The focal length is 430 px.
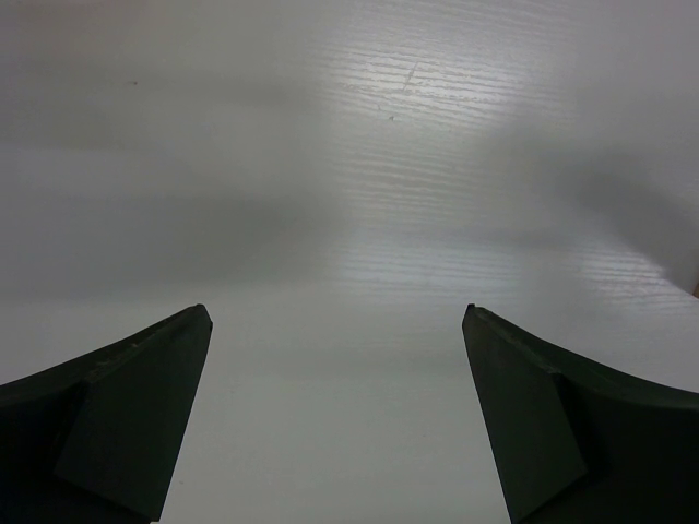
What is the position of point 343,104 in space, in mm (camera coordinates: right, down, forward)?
(-5, -76, 206)

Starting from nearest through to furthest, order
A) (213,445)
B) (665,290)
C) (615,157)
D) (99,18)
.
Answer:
1. (99,18)
2. (615,157)
3. (213,445)
4. (665,290)

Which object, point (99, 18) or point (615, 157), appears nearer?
point (99, 18)

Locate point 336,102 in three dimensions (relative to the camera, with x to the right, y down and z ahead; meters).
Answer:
(-0.008, -0.077, 0.205)

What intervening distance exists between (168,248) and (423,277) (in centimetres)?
14.4

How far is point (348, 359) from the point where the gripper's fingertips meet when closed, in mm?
133

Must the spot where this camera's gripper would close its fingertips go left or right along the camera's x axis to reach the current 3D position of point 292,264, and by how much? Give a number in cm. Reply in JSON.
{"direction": "left", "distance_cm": 2.7}

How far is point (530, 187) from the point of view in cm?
24.6

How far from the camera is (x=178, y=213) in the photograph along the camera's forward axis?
214mm

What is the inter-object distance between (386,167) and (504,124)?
67 millimetres

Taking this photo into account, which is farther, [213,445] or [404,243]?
[213,445]

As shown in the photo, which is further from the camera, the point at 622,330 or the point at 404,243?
the point at 622,330

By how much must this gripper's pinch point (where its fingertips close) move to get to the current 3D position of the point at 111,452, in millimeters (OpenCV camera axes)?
(-45, 22, -58)

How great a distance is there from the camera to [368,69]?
201 millimetres

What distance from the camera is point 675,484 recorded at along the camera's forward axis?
0.057 meters

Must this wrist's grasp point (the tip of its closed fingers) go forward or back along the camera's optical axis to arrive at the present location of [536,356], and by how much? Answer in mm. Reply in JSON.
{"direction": "back", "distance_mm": 54}

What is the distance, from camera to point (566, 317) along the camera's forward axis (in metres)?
0.296

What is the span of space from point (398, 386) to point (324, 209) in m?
0.139

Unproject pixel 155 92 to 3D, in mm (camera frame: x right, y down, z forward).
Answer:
(-88, -76, 189)

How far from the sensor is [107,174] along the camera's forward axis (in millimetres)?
199

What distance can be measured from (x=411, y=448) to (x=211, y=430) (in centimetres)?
14.7

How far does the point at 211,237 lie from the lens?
0.729 ft

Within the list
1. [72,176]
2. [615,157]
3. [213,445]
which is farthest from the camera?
[213,445]

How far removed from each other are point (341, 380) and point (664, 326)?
24.9 centimetres

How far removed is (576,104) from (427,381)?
194 mm

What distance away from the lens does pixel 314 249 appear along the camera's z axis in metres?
0.236

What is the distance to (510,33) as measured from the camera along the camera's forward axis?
20.7 centimetres
